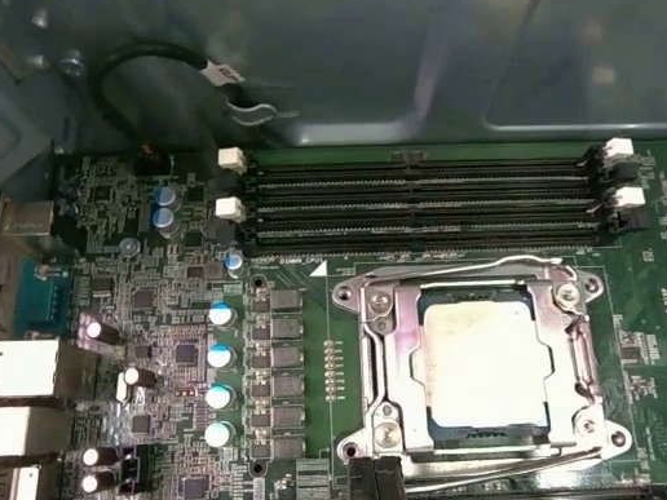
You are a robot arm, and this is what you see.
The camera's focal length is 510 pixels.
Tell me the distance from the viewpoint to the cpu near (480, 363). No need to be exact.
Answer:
approximately 178 mm
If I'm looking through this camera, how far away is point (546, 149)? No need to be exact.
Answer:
approximately 214 mm
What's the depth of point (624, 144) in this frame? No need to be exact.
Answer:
approximately 195 mm
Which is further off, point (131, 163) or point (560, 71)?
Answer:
point (131, 163)
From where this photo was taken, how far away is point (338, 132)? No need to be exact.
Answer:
approximately 213 mm
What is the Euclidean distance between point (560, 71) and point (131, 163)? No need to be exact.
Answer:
approximately 167 mm
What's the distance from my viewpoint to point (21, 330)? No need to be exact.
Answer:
approximately 179 mm
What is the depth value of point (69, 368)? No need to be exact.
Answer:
approximately 166 mm
